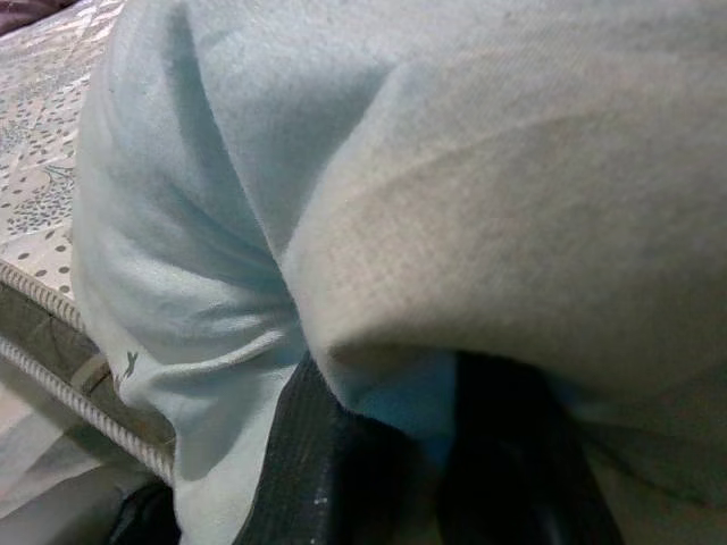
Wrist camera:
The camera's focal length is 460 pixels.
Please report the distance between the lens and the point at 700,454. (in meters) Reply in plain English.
The point at 700,454 has a depth from the camera of 0.080m.
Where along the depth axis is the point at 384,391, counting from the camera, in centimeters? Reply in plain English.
The range from the camera to the point at 384,391 is 6.1cm.
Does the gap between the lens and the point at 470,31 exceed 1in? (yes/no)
yes
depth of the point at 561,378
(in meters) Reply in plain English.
The distance between the lens and the point at 561,378 is 0.066m.
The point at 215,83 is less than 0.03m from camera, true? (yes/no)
no
